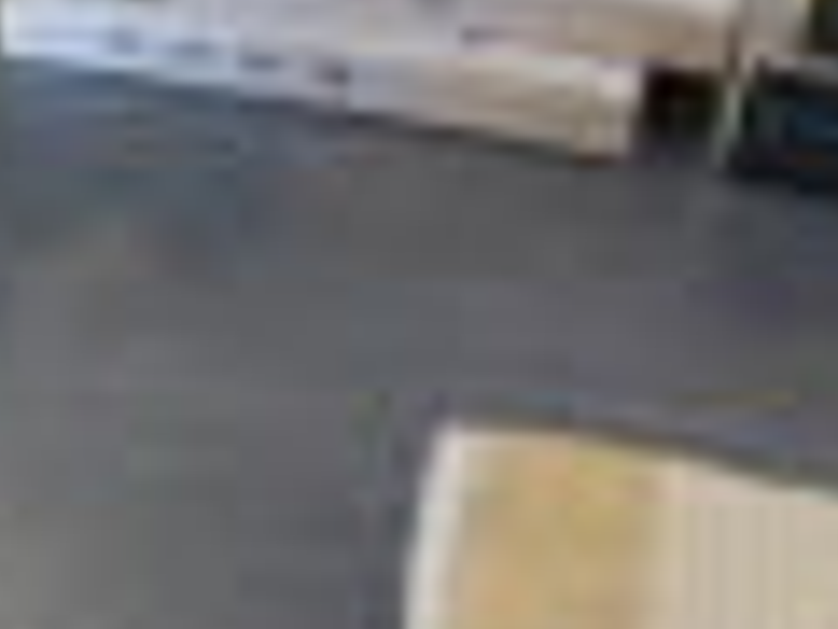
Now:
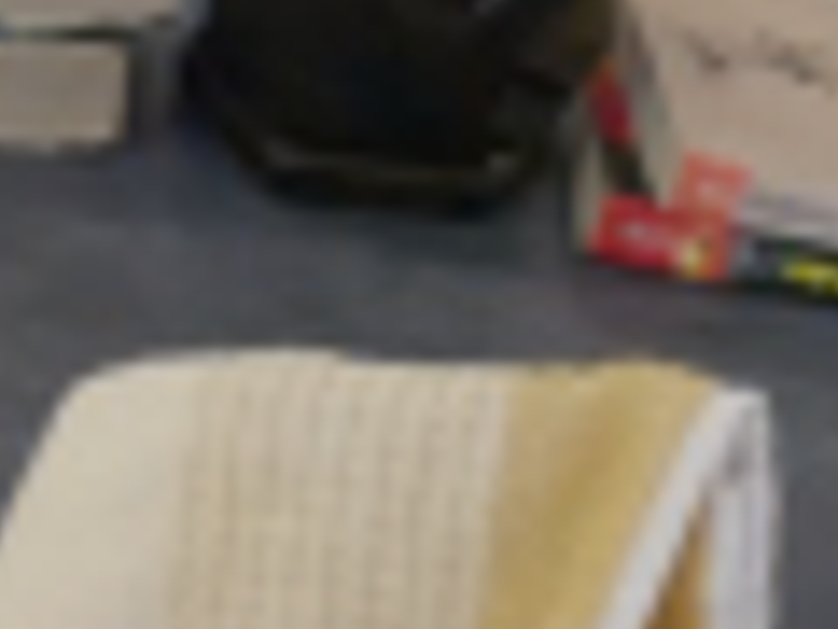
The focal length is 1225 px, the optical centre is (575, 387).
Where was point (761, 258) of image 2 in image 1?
out of view
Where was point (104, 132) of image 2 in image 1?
out of view
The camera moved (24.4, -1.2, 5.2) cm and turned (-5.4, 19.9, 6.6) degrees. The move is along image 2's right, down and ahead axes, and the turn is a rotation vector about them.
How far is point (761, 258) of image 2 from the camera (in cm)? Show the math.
Same point in image 1: out of view, so can't triangulate
Depth by eye ≈ 41.2 cm
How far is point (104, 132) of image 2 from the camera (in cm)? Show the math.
Same point in image 1: out of view, so can't triangulate
Depth by eye ≈ 36.8 cm
